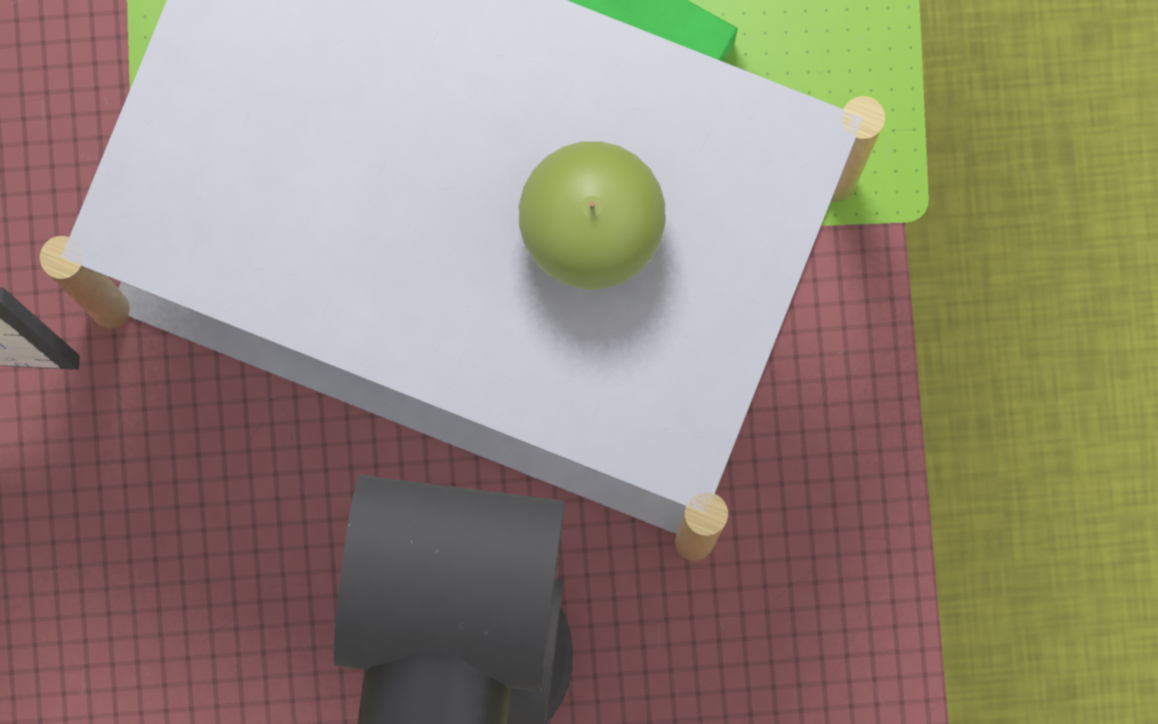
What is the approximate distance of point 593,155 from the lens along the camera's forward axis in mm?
2265

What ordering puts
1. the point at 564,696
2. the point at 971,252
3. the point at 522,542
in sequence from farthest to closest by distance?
the point at 971,252, the point at 564,696, the point at 522,542

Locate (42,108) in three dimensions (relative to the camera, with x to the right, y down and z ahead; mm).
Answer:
(-299, -141, 2576)

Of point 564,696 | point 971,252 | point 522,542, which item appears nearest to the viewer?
point 522,542

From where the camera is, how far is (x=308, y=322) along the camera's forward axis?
2315mm

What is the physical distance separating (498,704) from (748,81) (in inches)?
17.21

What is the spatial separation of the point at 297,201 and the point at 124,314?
0.25 meters

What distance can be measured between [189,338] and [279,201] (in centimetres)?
25.4

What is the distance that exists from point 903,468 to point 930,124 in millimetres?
697

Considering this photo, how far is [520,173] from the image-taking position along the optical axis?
2.32 m

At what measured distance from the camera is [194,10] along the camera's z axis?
233.0 cm

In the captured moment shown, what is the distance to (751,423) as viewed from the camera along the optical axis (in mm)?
2559

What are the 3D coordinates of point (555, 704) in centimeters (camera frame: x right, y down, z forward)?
(-1.3, 18.6, 251.1)

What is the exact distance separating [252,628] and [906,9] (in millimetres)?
501

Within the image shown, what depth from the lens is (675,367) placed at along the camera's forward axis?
231.3 centimetres

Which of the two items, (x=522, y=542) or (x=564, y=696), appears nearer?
(x=522, y=542)

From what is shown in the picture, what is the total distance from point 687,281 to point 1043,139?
0.94 metres

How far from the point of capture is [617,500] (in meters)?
2.55

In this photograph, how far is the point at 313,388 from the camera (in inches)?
100.59

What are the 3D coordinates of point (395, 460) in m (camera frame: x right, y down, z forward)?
(-0.101, 0.054, 2.557)

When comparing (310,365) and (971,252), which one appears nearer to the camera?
(310,365)

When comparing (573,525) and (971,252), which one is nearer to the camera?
(573,525)

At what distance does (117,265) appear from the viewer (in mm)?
2318
